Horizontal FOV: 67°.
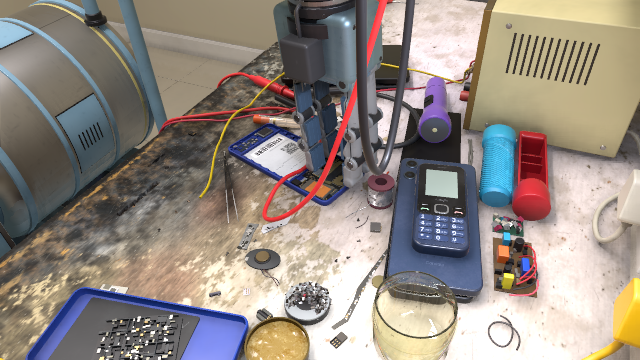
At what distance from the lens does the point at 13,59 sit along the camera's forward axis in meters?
1.026

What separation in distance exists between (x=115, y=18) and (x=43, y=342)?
8.669 feet

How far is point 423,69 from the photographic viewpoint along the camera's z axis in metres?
0.718

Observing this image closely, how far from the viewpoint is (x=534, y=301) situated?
400 mm

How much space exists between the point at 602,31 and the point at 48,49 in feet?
3.528

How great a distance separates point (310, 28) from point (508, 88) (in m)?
0.256

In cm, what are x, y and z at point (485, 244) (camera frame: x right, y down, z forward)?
(15.3, 6.0, 45.0)

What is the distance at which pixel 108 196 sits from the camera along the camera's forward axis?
521 mm

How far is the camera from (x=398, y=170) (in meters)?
0.536

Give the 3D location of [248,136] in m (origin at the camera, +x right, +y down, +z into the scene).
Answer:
(-0.087, -0.053, 0.590)

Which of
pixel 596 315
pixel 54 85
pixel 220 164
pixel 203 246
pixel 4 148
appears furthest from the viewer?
pixel 54 85

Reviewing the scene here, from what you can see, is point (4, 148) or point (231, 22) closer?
point (4, 148)

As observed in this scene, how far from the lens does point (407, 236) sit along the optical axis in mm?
437

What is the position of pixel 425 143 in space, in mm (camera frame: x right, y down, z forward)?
(124, -43, 574)

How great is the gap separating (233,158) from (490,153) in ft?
0.937

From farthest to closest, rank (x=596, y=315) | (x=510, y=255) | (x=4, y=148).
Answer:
1. (x=4, y=148)
2. (x=510, y=255)
3. (x=596, y=315)

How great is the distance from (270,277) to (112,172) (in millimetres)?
248

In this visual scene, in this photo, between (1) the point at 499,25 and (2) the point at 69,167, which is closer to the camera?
(1) the point at 499,25

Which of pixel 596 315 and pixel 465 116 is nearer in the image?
pixel 596 315

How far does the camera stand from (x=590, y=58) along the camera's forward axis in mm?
482

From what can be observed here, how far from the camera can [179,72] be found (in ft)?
7.872

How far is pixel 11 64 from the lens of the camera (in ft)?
3.340

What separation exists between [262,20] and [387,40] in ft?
5.131
